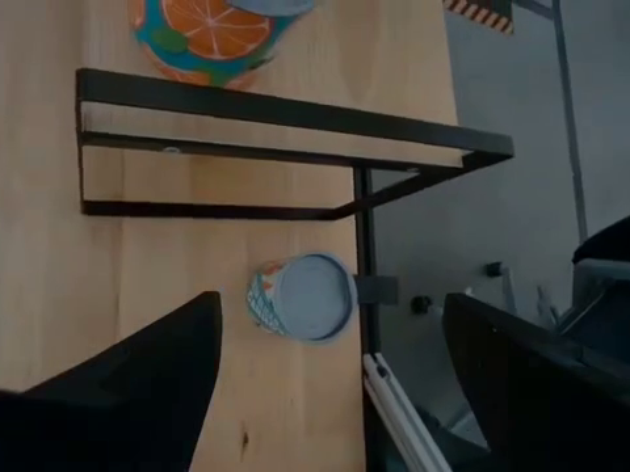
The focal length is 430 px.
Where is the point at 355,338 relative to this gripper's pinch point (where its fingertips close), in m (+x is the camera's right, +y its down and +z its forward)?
(0.030, 0.073, 0.277)

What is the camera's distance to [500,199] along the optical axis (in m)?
1.840

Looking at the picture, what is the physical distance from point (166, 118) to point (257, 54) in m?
0.042

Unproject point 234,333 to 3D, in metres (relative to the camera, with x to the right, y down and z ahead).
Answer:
(-0.064, 0.077, 0.333)

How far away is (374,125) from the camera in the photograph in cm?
18.5

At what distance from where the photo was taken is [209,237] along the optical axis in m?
0.334

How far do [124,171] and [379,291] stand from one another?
0.786 feet

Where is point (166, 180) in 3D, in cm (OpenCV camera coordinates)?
(-11.5, -4.3, 32.4)

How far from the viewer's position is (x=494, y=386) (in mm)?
84

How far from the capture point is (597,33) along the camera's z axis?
95.71 inches

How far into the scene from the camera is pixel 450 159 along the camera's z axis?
0.799 feet

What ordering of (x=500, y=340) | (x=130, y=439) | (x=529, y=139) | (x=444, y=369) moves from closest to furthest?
(x=130, y=439), (x=500, y=340), (x=444, y=369), (x=529, y=139)

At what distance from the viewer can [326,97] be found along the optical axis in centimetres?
23.7

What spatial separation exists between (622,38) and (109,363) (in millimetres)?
3350

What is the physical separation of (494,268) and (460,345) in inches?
71.34

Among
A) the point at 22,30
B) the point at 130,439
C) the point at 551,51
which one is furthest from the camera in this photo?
the point at 551,51

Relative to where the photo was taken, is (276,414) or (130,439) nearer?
(130,439)

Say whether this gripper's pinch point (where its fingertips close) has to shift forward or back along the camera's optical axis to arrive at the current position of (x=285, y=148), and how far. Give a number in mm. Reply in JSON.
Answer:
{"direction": "forward", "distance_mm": 87}

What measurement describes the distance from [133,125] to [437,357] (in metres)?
1.587

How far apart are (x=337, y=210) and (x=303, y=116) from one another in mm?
219

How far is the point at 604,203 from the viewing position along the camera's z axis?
87.85 inches

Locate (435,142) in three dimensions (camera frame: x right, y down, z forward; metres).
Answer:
(0.056, -0.044, 0.200)

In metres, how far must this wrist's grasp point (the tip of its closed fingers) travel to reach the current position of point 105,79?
0.104

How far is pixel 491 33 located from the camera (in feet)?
6.366

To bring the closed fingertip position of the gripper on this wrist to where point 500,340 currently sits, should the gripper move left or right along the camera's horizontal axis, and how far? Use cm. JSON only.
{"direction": "right", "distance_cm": 2.9}

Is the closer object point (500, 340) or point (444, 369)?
point (500, 340)

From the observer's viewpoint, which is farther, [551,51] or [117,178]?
[551,51]
